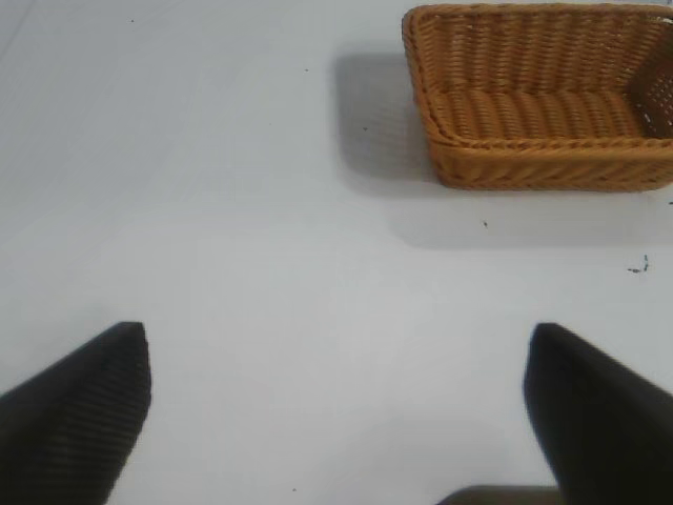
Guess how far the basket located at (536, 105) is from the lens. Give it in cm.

About 49.8 cm.

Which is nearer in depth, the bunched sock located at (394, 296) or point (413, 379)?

Bunched sock not visible.

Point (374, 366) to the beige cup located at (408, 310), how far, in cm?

Not in this picture.

